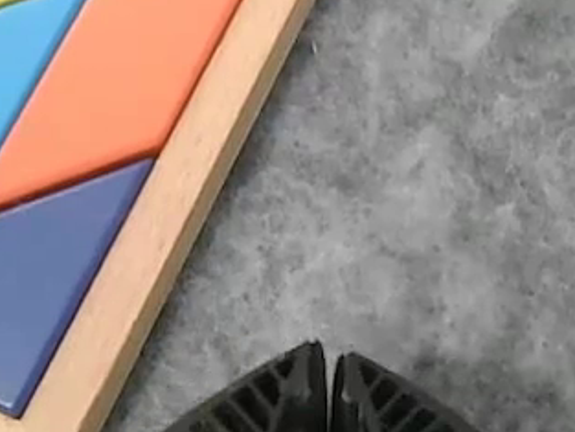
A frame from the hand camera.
Q: What's the distance from my viewpoint to the point at [191, 238]? Answer in a sentence.
A: The depth is 149 mm.
Q: Is the distance from the camera to the point at [384, 43] smaller than the distance from the camera to the point at [555, 375]?
A: Nope
Q: Tell me the distance between the camera and the point at [199, 6]. Answer in a sentence.
A: It's 156 mm away.
Q: Could you work out the distance between the point at [357, 186] and the point at [555, 375]? Tell me briefly.
A: Around 49 mm, point to point.
Q: Report the depth value at the point at [515, 212]. Tell me briefly.
A: 147 mm from the camera.
Q: How far is the point at [353, 179] from the point at [515, 212]? Answer in a sentence.
A: They're about 30 mm apart.
